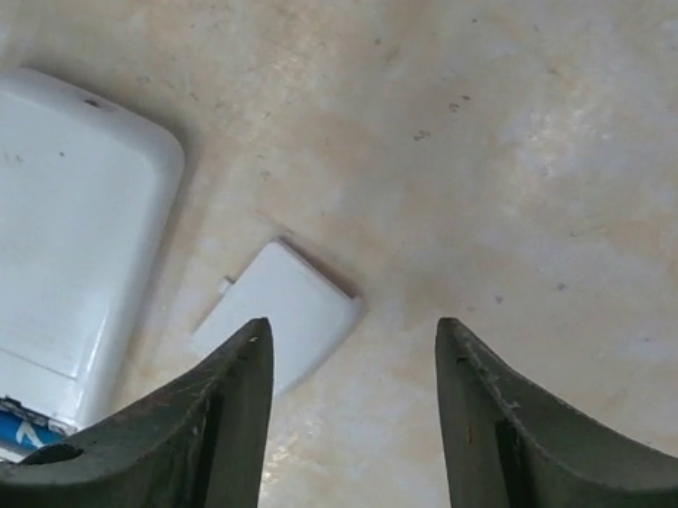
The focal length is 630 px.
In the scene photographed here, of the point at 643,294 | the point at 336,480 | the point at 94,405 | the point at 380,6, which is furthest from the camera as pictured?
the point at 336,480

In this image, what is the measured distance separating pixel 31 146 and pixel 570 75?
13.9 centimetres

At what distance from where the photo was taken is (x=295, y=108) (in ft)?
0.558

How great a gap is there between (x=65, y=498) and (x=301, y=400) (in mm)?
168

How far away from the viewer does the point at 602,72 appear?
0.510 ft

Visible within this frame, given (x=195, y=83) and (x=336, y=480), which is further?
(x=336, y=480)

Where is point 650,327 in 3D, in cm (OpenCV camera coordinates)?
(9.3, 2.2, 18.3)

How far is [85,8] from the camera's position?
0.166m

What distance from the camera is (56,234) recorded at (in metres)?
0.175

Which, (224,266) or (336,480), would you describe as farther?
(336,480)

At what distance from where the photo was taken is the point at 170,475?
71 millimetres

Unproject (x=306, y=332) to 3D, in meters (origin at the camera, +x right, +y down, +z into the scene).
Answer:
(-0.010, 0.024, 0.199)

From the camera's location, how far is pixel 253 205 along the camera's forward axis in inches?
7.23

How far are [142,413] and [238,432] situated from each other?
0.021 meters

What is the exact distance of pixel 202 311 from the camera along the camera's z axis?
0.662ft

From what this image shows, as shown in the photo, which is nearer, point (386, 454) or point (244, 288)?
point (244, 288)

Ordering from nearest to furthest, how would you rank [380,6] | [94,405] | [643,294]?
[380,6] < [643,294] < [94,405]

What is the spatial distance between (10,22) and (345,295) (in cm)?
11.8

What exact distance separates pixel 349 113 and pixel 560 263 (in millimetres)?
74

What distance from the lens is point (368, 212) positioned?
0.590 ft

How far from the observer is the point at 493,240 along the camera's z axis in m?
0.178

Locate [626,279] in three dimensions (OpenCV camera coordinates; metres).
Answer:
(0.083, 0.007, 0.178)

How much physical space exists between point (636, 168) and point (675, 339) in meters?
0.056
